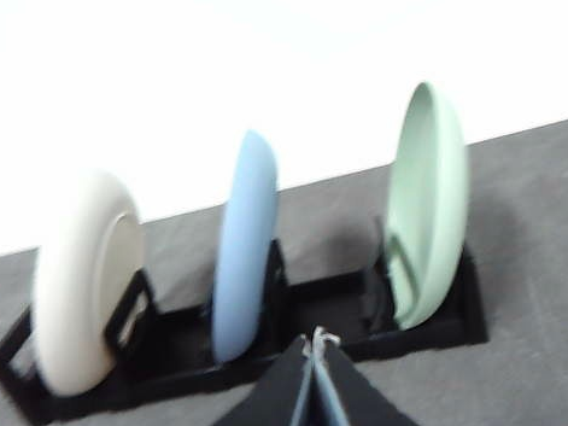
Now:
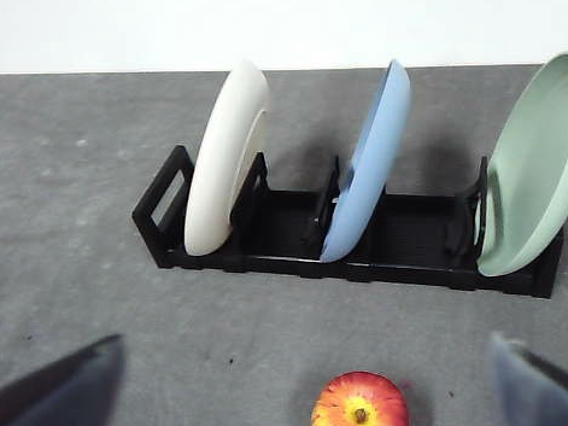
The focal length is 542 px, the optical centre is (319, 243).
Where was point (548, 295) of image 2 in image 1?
[485, 338]
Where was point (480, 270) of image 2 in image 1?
[403, 328]
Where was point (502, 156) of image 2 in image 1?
[396, 215]
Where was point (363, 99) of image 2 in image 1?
hidden
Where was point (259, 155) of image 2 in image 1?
[138, 273]
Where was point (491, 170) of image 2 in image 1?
[391, 233]
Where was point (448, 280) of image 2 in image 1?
[372, 350]
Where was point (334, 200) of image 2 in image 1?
hidden
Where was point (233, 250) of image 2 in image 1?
[117, 381]
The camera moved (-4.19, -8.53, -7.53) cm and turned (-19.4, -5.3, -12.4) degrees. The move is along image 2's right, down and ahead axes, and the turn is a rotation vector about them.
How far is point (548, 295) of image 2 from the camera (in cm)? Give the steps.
Same point in image 1: (485, 338)
Lens distortion: small
With the camera's turn undone = (485, 338) rotated by (19.4, 5.3, 12.4) degrees = (534, 194)
Parallax in y = 194 - 295 = -101 px
Pixels from centre = 194 - 243 = -49 px
Depth = (focal length * move down - pixels from centre * move ahead) / parallax = (542 * (-8.53) - (-49) * (-7.53)) / (-101) = (-4623.26 - 368.97) / (-101) = -4992.23 / (-101) = 49.4 cm
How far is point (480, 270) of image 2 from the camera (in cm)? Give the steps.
Same point in image 1: (403, 328)
Lens distortion: small
With the camera's turn undone = (403, 328) rotated by (19.4, 5.3, 12.4) degrees = (455, 166)
Parallax in y = 166 - 270 = -104 px
Pixels from centre = 166 - 243 = -77 px
Depth = (focal length * move down - pixels from centre * move ahead) / parallax = (542 * (-8.53) - (-77) * (-7.53)) / (-104) = (-4623.26 - 579.81) / (-104) = -5203.07 / (-104) = 50.0 cm
